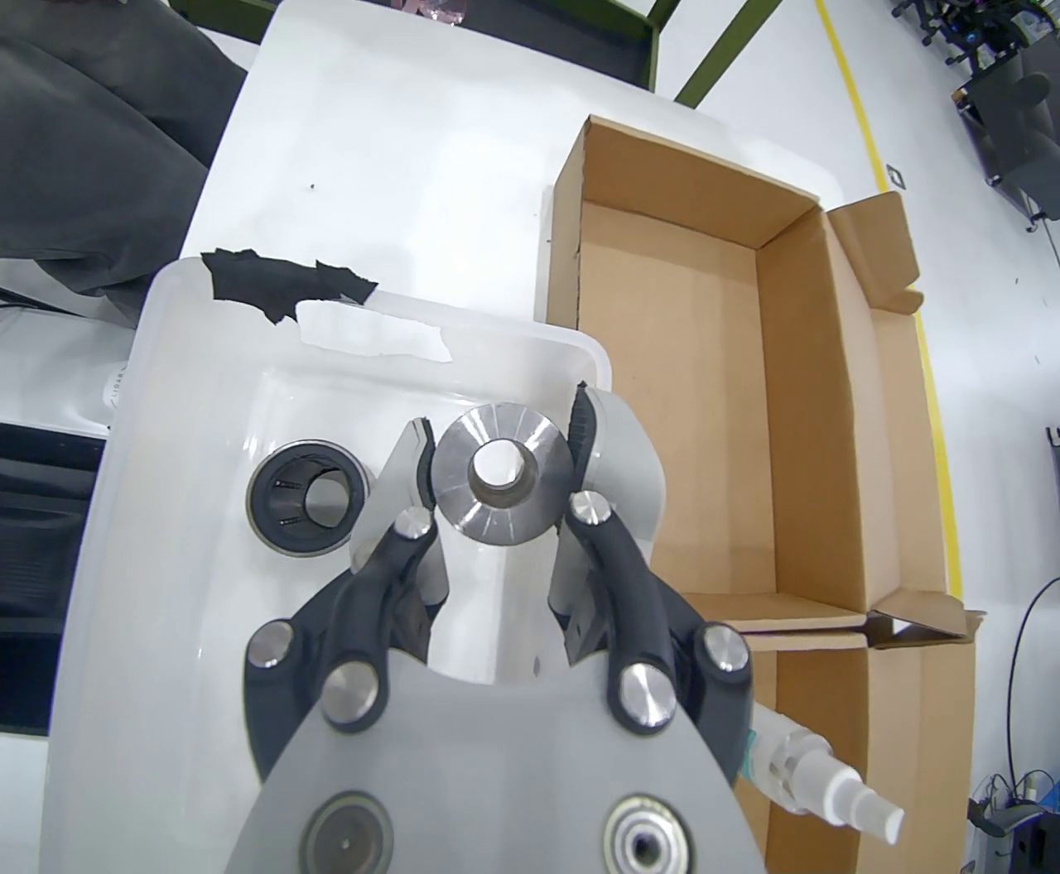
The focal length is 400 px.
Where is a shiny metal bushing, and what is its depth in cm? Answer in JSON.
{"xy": [535, 449], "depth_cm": 11.5}
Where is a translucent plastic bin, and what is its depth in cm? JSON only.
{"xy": [166, 414], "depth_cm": 16.5}
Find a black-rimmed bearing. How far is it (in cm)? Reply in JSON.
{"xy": [305, 497], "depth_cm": 18.1}
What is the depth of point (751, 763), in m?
0.192
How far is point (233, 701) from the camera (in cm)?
20.8
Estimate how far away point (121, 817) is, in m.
0.148
